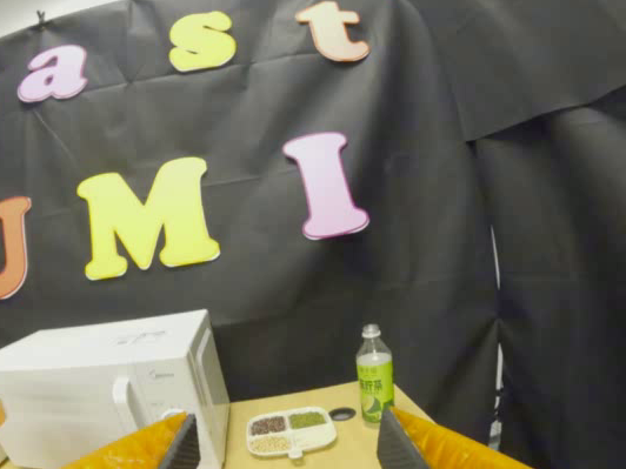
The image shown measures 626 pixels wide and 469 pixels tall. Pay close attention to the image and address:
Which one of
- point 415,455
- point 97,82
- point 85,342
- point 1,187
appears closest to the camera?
point 415,455

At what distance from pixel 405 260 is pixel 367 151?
33.1cm

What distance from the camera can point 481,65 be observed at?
0.818 m

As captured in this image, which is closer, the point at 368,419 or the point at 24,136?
the point at 368,419

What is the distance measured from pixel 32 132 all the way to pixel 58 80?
0.196 meters

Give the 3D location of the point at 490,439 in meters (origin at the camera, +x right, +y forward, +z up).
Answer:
(0.594, 0.940, -0.715)

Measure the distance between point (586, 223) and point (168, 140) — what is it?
1.016 metres

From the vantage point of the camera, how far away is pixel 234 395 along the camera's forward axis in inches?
33.98

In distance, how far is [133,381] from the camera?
1.462ft

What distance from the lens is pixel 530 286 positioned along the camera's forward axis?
78.9cm

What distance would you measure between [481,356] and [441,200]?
19.43 inches

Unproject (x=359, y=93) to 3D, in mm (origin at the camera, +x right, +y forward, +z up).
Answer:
(135, 969, 443)

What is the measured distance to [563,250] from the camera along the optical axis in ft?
2.253

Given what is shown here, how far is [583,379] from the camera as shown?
606 mm

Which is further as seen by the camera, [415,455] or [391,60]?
[391,60]

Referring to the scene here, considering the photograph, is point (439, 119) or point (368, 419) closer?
point (368, 419)

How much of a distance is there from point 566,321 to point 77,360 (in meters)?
0.947

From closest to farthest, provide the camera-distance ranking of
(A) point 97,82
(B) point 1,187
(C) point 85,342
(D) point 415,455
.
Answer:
(D) point 415,455 → (C) point 85,342 → (B) point 1,187 → (A) point 97,82

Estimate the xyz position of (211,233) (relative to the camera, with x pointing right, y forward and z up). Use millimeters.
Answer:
(-254, 919, 6)

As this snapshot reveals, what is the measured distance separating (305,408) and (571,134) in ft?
2.777

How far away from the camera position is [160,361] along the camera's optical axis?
0.457m

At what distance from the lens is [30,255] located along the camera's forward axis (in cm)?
78.5

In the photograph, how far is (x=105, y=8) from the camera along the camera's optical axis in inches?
34.31
